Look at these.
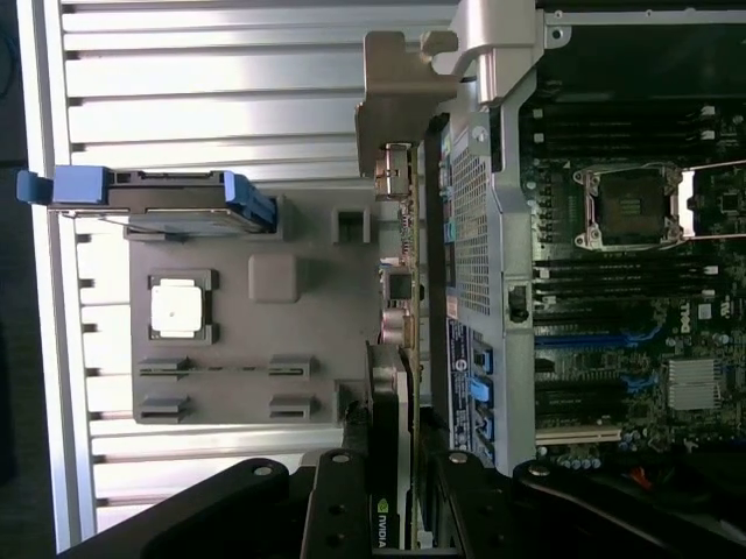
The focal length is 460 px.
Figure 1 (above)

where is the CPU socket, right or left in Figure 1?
right
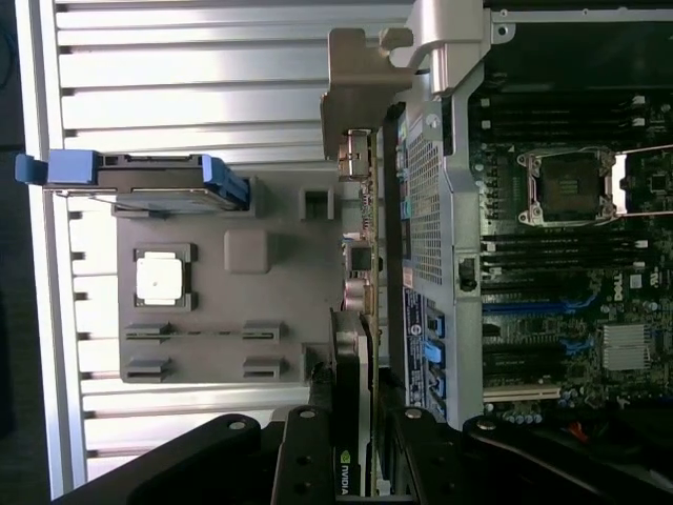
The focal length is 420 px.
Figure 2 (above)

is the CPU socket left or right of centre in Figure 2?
right
